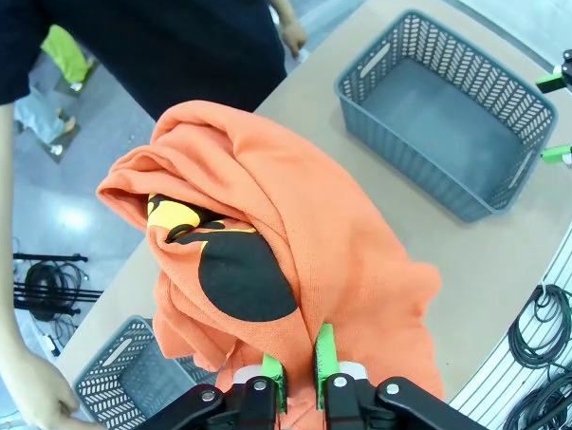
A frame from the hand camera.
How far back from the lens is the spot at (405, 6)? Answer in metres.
0.613 meters

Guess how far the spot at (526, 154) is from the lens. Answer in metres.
0.446 meters

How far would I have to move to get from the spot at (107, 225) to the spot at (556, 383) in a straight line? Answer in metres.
1.930 meters

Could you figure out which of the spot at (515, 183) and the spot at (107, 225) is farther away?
the spot at (107, 225)

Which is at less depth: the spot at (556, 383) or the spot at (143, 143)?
the spot at (556, 383)

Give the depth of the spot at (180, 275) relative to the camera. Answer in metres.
0.119 meters

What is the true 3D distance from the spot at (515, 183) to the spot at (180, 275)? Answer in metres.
0.466 meters

